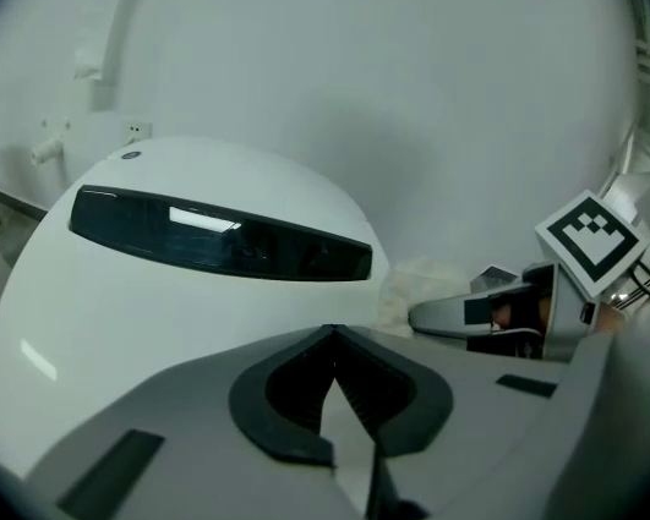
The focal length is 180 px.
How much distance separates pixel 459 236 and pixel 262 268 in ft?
2.426

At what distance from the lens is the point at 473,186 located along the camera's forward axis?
1.424 feet

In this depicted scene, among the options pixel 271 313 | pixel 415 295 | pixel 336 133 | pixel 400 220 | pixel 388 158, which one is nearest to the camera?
pixel 271 313

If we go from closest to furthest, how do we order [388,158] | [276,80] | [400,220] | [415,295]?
[415,295] < [276,80] < [388,158] < [400,220]

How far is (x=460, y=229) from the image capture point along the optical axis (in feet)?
1.902

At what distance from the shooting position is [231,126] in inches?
11.30

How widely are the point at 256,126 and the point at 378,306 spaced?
37.8cm

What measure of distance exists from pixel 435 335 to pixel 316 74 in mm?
420

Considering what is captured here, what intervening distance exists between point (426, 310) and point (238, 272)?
155mm

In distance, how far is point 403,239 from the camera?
0.607 meters

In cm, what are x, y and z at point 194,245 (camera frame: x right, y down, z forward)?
(-9.7, -0.9, 12.2)

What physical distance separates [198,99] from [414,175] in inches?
20.16

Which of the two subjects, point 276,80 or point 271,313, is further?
point 276,80

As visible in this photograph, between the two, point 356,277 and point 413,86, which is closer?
point 356,277

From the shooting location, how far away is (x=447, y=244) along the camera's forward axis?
642 mm

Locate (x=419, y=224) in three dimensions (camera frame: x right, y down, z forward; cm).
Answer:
(30.7, -11.1, 55.2)

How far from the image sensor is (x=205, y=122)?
10.68 inches

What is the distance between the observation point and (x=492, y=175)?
1.320ft

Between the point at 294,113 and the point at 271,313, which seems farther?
the point at 294,113

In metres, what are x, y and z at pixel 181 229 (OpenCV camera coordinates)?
(-0.108, -0.020, 0.118)

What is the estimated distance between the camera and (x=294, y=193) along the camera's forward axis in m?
0.198

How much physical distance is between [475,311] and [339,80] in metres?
0.396

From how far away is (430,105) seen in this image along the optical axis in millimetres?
277
